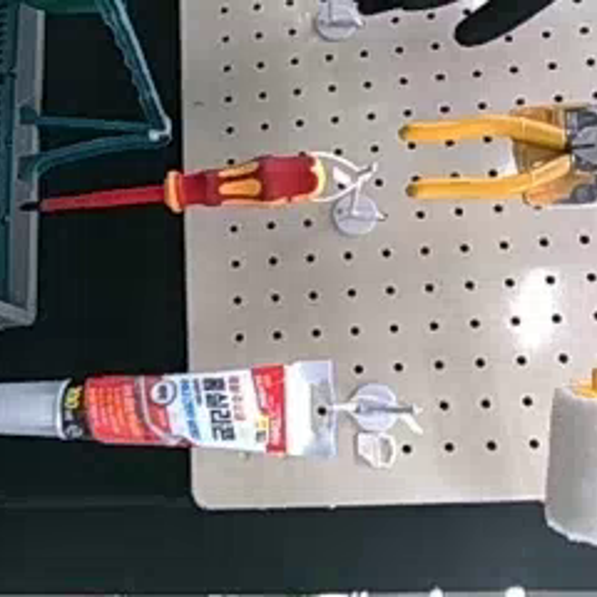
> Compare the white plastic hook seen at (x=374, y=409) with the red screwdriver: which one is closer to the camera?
the red screwdriver
